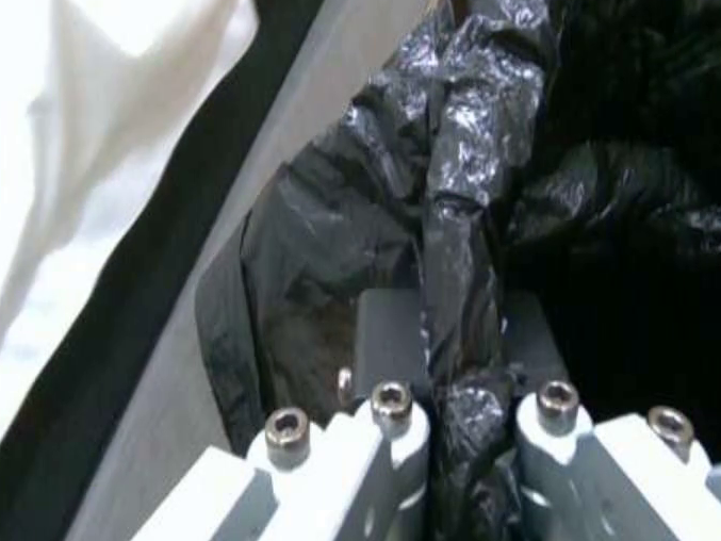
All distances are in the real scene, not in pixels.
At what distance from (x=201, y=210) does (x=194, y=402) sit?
0.127m

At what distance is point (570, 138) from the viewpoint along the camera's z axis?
151mm

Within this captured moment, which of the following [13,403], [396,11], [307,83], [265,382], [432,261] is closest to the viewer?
[432,261]

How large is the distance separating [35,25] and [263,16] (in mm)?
328

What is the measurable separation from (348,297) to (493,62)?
2.24 inches

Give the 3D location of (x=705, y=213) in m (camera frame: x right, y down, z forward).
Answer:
(0.112, -0.014, 0.162)

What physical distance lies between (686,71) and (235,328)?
14.5 centimetres

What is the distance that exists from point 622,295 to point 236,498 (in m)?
0.147

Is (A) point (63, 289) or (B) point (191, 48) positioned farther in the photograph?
(B) point (191, 48)

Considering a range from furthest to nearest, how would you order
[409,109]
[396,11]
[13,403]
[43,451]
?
1. [396,11]
2. [43,451]
3. [13,403]
4. [409,109]

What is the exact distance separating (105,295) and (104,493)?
0.345ft

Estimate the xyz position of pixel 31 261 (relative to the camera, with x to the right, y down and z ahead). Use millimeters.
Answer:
(-179, -4, 294)

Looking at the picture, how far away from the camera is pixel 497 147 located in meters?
0.110

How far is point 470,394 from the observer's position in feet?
0.312

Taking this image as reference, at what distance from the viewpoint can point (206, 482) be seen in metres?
0.081

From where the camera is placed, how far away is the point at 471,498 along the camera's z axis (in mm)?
90

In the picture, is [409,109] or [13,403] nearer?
[409,109]

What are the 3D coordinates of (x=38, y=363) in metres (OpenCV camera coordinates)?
(-0.178, 0.039, 0.298)

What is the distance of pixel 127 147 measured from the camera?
34.7 cm

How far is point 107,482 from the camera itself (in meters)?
0.378

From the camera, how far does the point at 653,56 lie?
0.473ft

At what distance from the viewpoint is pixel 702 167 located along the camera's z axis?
0.158 meters

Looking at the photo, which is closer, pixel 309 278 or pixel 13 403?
pixel 309 278
